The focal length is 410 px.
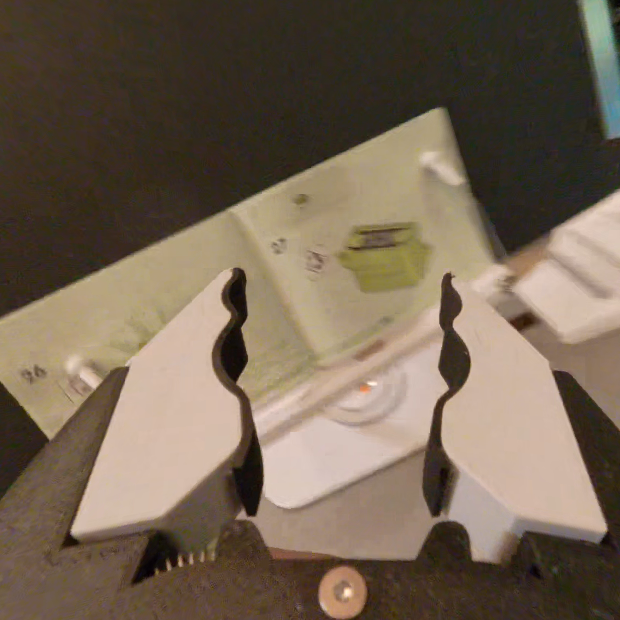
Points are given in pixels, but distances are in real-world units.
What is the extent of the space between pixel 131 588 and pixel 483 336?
0.085 m

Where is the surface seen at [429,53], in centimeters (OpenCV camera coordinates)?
(6.6, -13.9, 21.7)

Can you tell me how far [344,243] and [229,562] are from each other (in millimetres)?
191

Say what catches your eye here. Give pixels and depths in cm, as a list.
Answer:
- instruction booklet (264,304): 23.0 cm
- dark panel (180,16): 19.7 cm

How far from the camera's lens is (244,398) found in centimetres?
8.4

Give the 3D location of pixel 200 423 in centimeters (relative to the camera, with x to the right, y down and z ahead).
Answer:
(-2.0, 2.2, 8.0)

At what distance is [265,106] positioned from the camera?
21.1cm

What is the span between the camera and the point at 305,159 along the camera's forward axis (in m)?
0.219

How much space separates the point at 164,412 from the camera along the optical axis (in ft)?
0.272

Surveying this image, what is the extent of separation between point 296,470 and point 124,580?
1.041 feet

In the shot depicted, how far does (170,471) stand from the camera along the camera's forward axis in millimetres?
71

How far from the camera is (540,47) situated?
0.230 metres

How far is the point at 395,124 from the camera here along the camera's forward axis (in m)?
0.222

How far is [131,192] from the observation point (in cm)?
20.9
